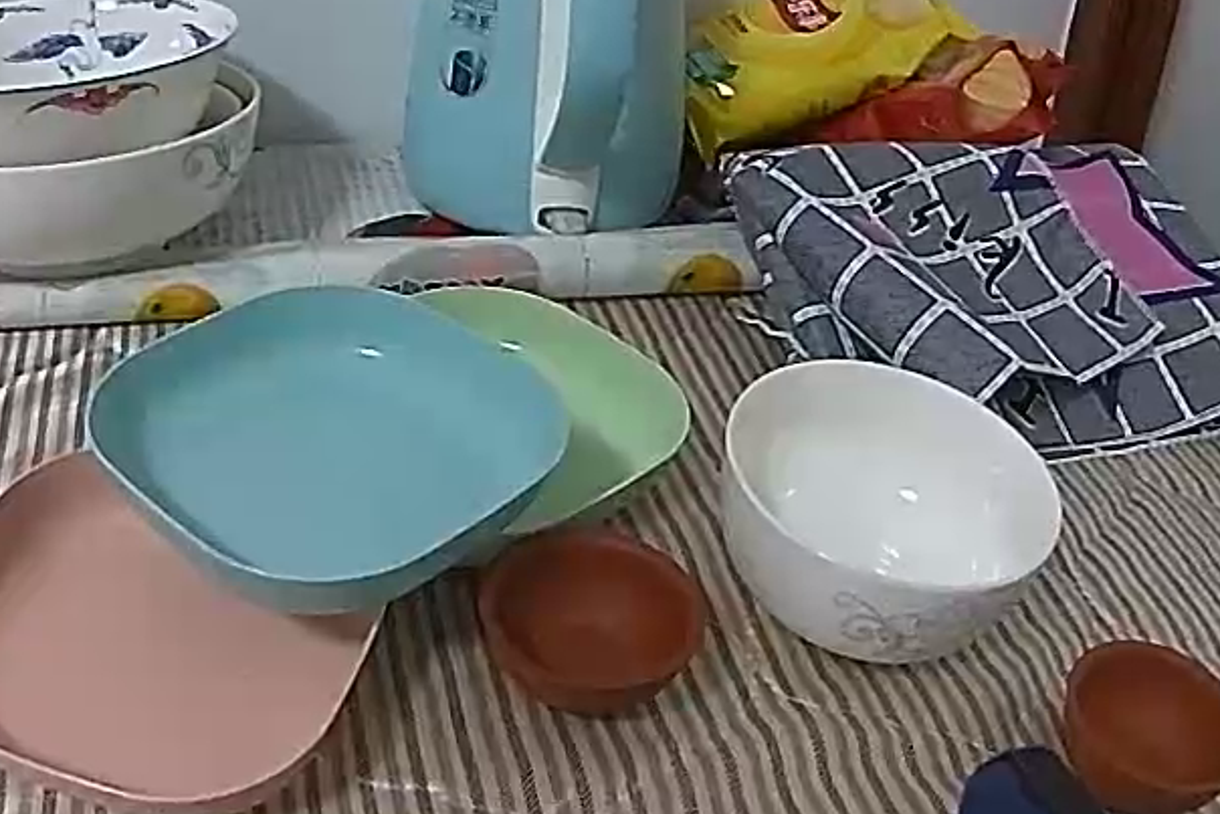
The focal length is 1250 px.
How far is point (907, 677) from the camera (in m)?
0.40
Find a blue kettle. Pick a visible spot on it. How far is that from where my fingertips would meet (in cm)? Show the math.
Where the fingertips would meet: at (440, 730), depth ≈ 13.1 cm
Blue kettle: at (546, 77), depth ≈ 55.9 cm
Ahead = object depth − fingertip depth = 55.9 − 13.1 = 42.8 cm
Right of the fingertips ≈ 4.8 cm
Down from the fingertips ≈ -18.6 cm
Straight-line distance = √(ahead² + right² + down²) = √(42.8² + 4.8² + (-18.6)²) = 46.9 cm
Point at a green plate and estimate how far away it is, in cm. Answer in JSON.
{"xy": [625, 415], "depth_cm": 49.1}
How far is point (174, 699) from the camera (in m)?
0.37
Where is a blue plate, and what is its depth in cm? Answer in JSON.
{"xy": [334, 443], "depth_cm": 43.0}
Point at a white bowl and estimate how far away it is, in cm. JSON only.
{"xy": [883, 507], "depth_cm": 44.2}
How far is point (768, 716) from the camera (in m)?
0.39
